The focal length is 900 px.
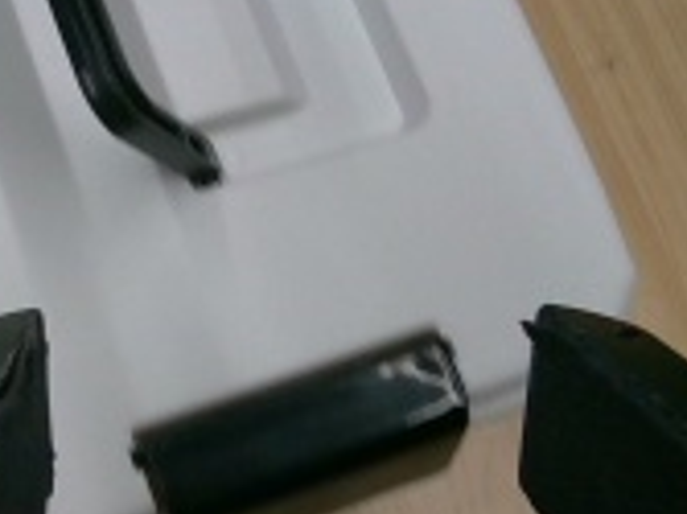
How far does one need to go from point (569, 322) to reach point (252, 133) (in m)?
0.12

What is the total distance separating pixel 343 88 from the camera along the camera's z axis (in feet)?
0.70

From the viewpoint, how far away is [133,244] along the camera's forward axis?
187 millimetres

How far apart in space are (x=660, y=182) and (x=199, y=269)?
26.2 centimetres

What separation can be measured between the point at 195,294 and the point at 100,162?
0.04 m

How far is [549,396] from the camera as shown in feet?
0.32

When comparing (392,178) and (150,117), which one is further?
(392,178)

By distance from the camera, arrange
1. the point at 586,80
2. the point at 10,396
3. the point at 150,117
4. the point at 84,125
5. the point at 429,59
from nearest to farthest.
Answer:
the point at 10,396
the point at 150,117
the point at 84,125
the point at 429,59
the point at 586,80

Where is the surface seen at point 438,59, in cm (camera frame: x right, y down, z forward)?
(2.1, -4.6, 21.7)

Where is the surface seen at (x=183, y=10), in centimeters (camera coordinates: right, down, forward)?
(-3.8, -5.8, 20.9)

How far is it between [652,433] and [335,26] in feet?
0.51

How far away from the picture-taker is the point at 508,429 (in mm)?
345

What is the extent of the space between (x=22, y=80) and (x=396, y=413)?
0.11 m

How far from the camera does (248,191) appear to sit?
19.7 cm

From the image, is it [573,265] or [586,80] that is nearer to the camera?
[573,265]

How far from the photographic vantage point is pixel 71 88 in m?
0.20

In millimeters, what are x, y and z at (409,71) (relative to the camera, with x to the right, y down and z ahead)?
(14, -43, 215)

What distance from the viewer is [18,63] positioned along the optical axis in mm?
194

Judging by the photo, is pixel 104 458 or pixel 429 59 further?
pixel 429 59

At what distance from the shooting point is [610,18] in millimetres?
415

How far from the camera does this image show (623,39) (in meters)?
0.41

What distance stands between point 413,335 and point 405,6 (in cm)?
8.0

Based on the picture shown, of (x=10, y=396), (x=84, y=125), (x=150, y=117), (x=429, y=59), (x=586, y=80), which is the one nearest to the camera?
(x=10, y=396)
